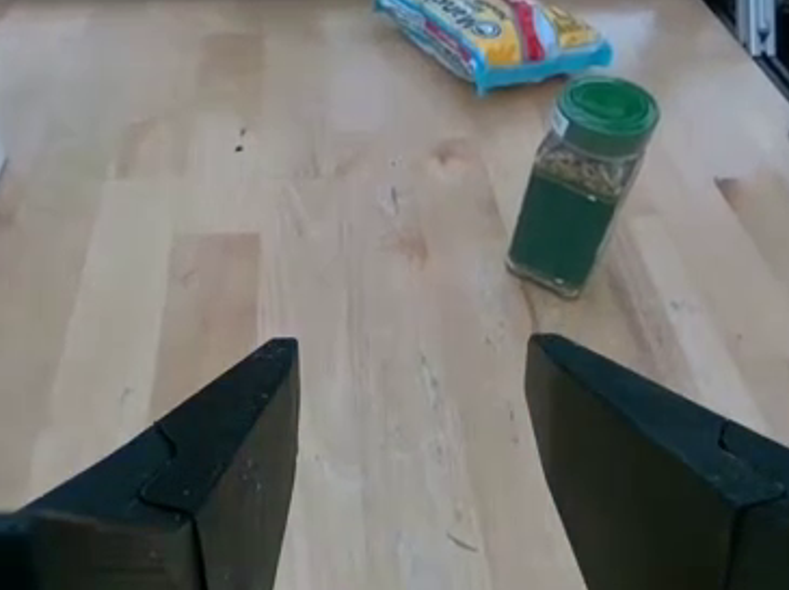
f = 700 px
- What is the maximum extent of the green-lidded spice jar? Answer in centimetres. Reply in plain English.
- Around 11.0 centimetres, longest side.
- Can you tell how far the green-lidded spice jar is from the camera? Answer in centimetres. Reply in plain English.
- 30.6 centimetres from the camera.
- Estimate the green lid's real width, not how big it looks in the image. Answer in centimetres. Reply in plain English.
- Around 4.2 centimetres, I'd say.
- Does the width of the green-lidded spice jar exceed 1.8 centimetres? Write 1 for yes and 0 for no.
- 1
- The green-lidded spice jar at (589, 156) to the green lid at (608, 111), how far? Answer in centimetres. Reply in plain English.
- About 2.1 centimetres apart.
